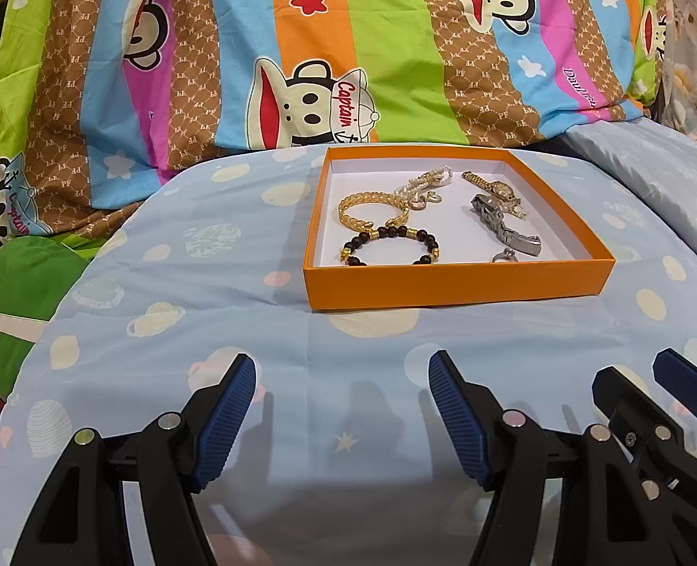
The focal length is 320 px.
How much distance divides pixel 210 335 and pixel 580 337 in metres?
0.227

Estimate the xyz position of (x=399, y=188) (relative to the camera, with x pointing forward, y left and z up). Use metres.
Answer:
(0.294, -0.049, 0.090)

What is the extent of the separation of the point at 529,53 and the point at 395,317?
0.643 meters

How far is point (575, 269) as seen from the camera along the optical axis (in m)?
0.163

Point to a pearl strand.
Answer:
[423,187]

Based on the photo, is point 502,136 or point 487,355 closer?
point 487,355

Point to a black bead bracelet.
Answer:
(390, 246)

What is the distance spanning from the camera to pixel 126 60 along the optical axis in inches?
15.06

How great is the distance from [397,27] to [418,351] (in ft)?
1.786

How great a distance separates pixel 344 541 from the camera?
97 millimetres

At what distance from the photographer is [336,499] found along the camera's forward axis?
0.364 ft

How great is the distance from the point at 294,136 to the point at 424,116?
0.707 feet

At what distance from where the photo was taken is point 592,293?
17.7 centimetres

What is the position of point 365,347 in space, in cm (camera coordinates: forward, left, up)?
(16.9, -0.9, -3.4)

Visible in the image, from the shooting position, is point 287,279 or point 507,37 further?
point 507,37

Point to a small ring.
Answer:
(504, 257)

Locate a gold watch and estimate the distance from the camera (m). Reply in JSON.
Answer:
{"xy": [496, 189], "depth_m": 0.278}

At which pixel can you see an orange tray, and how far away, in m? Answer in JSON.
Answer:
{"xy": [460, 284], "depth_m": 0.171}

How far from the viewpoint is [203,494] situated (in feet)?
0.361

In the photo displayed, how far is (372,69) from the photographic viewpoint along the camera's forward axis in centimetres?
43.8

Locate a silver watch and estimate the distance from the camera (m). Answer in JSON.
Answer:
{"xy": [504, 228], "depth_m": 0.228}

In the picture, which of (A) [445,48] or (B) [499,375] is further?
(A) [445,48]

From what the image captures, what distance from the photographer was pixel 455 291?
17.4 cm
